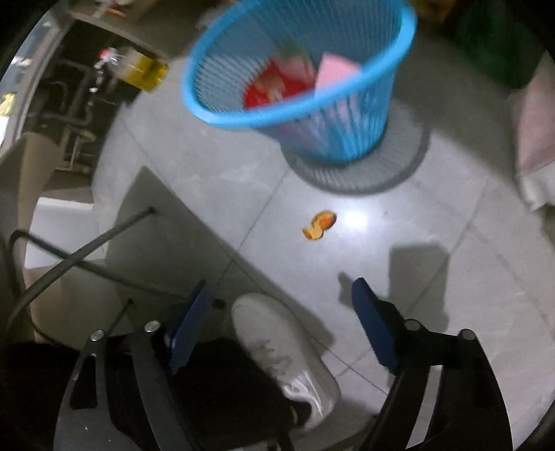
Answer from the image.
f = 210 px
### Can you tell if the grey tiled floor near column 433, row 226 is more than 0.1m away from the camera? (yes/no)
yes

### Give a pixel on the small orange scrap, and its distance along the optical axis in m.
column 319, row 224, 0.324m

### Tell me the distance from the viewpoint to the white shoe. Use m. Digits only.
0.290

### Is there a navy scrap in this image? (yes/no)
no

